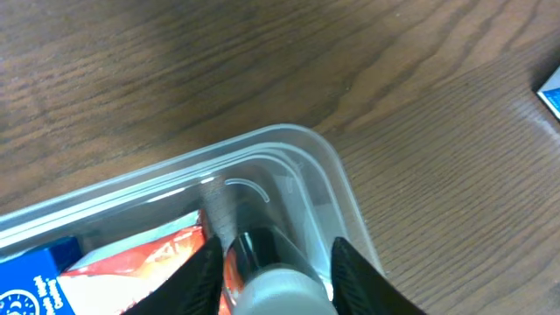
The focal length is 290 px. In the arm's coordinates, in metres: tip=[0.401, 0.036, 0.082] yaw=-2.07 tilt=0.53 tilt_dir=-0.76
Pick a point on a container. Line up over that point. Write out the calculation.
Container: at (276, 163)
Going straight down, the gripper lands at: (256, 220)
Gap right in the image ≈ 0.013 m
Gap up in the image ≈ 0.038 m
Image right, in the arm's axes = (cos(yaw), sin(yaw)) = (cos(-2.07), sin(-2.07)) = (-0.479, -0.878)
Image up, in the arm's axes = (-sin(yaw), cos(yaw)) = (0.878, -0.479)
Move = gap right * image right + gap up * image up = 0.013 * (-0.479, -0.878) + 0.038 * (0.878, -0.479) = (0.027, -0.030) m
Goal = tip + move = (0.401, 0.036) + (0.027, -0.030) = (0.428, 0.006) m
Distance to move = sqrt(0.027^2 + (-0.030)^2) = 0.040 m
Lined up already (within 0.02 m)? 0.040 >= 0.02, so no
